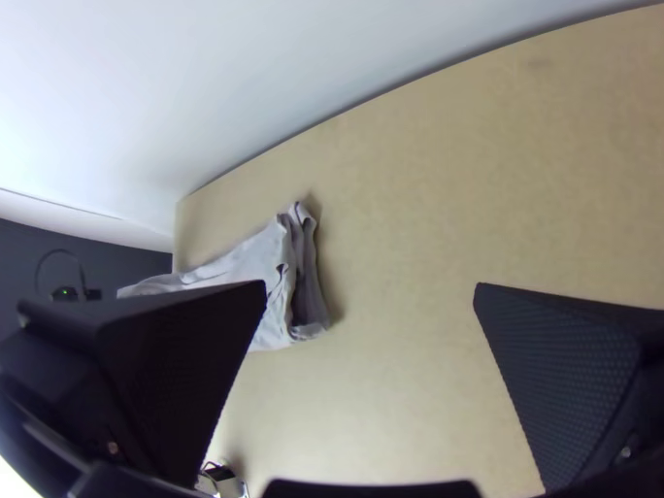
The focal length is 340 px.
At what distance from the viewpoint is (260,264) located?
53.1 centimetres

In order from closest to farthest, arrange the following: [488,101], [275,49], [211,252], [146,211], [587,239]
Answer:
[587,239] < [488,101] < [275,49] < [211,252] < [146,211]

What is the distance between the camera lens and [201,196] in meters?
0.749

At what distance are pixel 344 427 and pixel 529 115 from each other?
1.417 ft

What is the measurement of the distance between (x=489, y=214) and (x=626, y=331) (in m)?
0.284

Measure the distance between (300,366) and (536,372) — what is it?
42.7 centimetres

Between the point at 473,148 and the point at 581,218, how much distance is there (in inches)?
5.38

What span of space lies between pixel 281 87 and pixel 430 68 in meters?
0.214

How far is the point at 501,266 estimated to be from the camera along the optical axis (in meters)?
0.287

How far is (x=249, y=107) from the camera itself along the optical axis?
0.479 m

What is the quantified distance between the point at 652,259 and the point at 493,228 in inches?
6.40

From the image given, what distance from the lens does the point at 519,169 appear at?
0.916 feet

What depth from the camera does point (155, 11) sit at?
264 mm

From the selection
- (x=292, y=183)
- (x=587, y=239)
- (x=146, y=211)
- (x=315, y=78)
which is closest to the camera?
(x=587, y=239)

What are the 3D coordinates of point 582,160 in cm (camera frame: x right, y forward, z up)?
(22.8, 23.4, 7.5)

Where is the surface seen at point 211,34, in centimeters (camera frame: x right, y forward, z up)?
(-15.3, 31.8, 24.7)

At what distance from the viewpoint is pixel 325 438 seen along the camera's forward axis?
1.369 feet

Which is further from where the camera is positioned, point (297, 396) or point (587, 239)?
point (297, 396)

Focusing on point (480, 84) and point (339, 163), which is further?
point (339, 163)

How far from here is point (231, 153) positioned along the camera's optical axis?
0.631 metres

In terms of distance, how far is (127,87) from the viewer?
384 millimetres

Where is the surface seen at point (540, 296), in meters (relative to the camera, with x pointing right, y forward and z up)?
(0.051, 0.070, -0.013)

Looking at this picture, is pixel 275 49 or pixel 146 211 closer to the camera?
pixel 275 49
